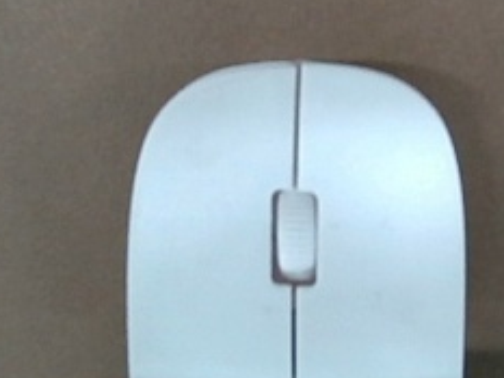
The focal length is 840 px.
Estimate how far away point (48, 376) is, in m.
0.163
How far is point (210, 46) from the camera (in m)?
0.147
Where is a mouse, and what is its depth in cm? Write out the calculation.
Location: (295, 260)
Edges: (128, 336), (463, 336)
Size in pixels = 463 - 128 = 335 px
Actual size: about 5.3 cm
Depth = focal length * actual size / size in pixels = 840 * 5.3 / 335 = 13.3 cm
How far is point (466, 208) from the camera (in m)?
0.153
